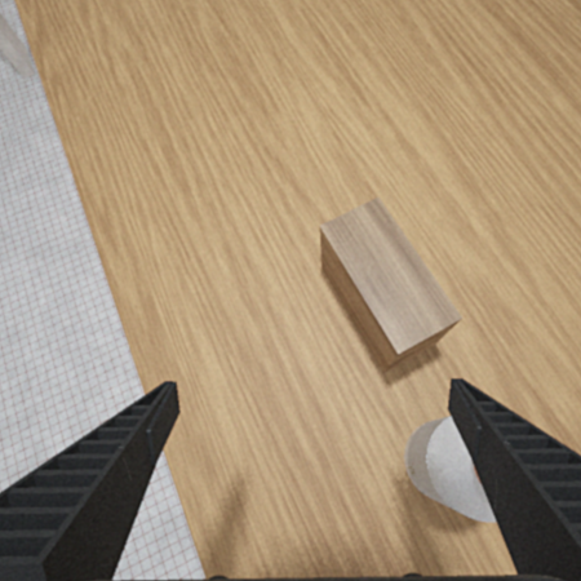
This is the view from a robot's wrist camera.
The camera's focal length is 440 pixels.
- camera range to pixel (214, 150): 450mm
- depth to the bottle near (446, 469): 235mm
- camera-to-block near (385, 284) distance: 303mm
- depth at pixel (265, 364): 371mm
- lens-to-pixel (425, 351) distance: 363mm
